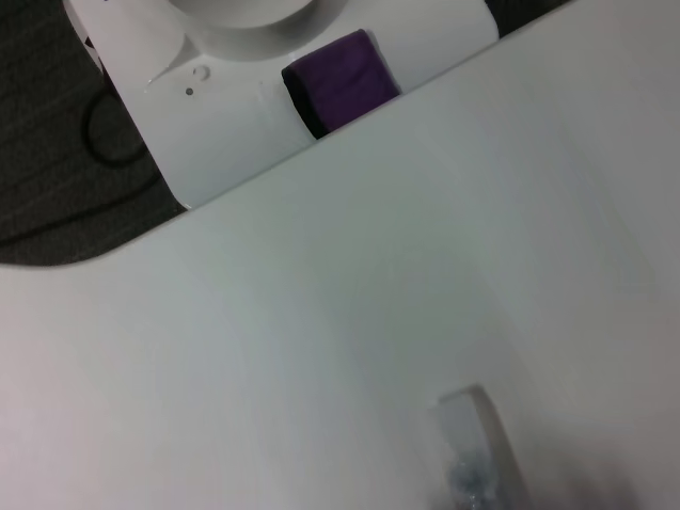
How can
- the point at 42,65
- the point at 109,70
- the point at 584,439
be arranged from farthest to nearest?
the point at 42,65 > the point at 109,70 > the point at 584,439

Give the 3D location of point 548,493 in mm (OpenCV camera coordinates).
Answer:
(60, 69, 187)

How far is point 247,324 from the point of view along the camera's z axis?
19.2 centimetres

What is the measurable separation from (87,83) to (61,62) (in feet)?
0.176

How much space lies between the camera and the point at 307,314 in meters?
0.192

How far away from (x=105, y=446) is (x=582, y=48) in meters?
0.182

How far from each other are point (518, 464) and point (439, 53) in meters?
0.590

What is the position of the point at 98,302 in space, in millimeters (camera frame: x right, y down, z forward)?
(-72, 14, 195)

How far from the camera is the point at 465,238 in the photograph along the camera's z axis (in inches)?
7.48

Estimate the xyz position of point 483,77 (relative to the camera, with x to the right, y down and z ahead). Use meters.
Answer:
(0.042, -0.052, 0.191)

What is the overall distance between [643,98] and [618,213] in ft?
0.112

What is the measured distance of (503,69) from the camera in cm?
19.1

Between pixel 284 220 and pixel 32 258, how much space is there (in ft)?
3.120

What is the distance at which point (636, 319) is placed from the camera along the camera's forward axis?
187 mm

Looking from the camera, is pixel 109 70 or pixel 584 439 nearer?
pixel 584 439

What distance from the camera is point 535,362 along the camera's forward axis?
18.8 centimetres

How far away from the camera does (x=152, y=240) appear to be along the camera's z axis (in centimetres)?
19.5

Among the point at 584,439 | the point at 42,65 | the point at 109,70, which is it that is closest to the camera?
the point at 584,439

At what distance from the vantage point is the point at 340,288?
0.191 metres

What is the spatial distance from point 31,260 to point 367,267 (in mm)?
965

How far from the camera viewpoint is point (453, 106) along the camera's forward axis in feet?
0.627

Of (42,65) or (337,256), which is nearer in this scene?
(337,256)
